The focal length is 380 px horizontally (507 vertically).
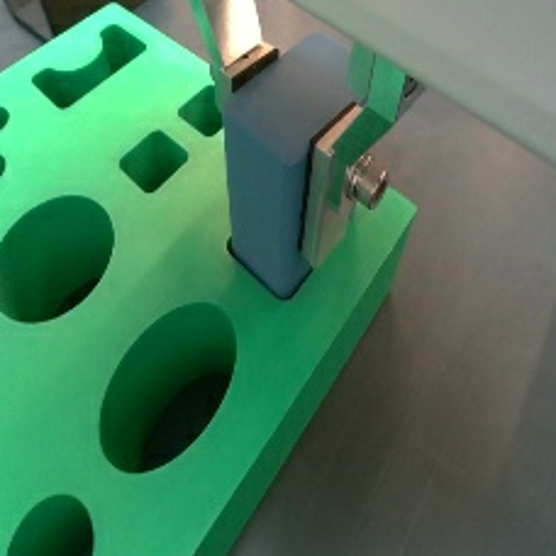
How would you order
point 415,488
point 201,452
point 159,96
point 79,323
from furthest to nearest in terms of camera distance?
point 159,96 > point 415,488 > point 79,323 > point 201,452

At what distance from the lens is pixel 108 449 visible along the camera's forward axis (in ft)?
0.430

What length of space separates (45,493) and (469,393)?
0.591 feet

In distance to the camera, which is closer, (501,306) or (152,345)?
(152,345)

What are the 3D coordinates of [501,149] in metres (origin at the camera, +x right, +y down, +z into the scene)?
(0.151, -0.065, 0.265)

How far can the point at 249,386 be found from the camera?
13.4 cm

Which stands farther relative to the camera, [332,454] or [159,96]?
[159,96]

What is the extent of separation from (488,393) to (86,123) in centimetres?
22.8

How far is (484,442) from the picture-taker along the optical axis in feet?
0.579

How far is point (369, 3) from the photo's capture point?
69 mm

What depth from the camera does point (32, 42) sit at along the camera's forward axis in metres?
0.323

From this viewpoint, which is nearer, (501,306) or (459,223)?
(501,306)

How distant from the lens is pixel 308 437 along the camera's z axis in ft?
0.576

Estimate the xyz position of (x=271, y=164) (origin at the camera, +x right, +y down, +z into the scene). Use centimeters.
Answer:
(-0.2, -2.6, 11.5)

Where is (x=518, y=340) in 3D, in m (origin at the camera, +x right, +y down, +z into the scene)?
(0.123, 0.024, 0.200)

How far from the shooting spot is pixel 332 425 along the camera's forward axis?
17.8 centimetres

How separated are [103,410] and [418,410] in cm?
13.8

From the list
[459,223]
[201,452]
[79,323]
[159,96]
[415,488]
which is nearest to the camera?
[201,452]

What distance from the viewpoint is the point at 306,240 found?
13.1cm

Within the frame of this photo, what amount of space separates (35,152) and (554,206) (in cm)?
29.9

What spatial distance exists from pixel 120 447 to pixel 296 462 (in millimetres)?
75

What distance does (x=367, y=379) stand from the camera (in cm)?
18.9

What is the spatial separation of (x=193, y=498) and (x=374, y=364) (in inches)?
4.24
